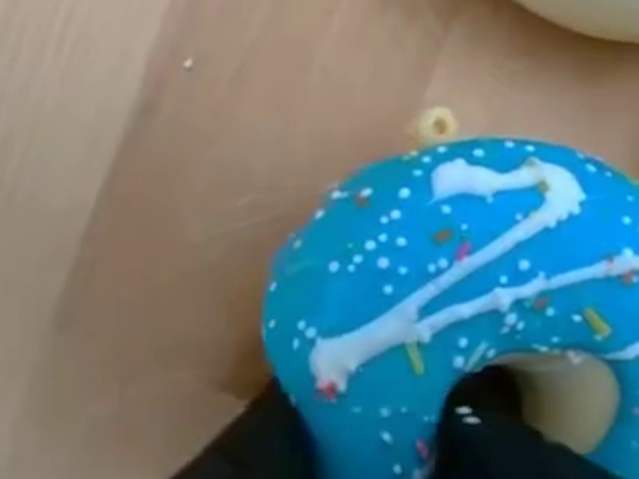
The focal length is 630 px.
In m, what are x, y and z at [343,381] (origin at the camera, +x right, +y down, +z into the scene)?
(0.003, 0.017, 0.072)

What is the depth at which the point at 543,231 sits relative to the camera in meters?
0.074

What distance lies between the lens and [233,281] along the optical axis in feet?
0.342

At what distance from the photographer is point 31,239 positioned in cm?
10.2

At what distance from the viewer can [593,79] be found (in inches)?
4.36

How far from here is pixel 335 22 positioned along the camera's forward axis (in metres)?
0.107

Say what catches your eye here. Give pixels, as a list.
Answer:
- blue sprinkled ring donut [520,324]

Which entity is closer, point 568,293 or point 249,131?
point 568,293

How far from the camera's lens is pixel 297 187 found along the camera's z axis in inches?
4.17

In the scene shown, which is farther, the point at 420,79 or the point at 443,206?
the point at 420,79

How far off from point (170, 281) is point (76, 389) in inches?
0.94

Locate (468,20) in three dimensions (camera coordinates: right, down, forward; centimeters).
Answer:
(2.5, -3.7, 10.9)

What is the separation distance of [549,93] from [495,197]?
1.79 inches

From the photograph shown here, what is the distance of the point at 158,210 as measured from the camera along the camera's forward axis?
10.4 cm

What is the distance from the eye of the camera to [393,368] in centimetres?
7.2

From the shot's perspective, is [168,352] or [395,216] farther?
[168,352]

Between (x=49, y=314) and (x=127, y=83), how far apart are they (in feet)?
0.132

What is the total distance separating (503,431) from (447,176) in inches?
1.23
